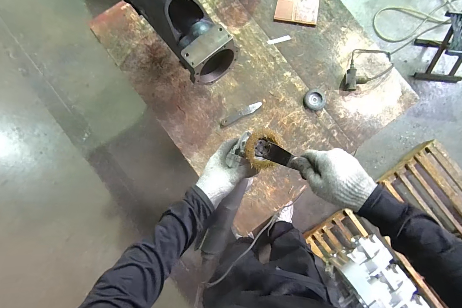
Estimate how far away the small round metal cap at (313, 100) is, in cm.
95.1
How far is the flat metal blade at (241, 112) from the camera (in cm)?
93.0
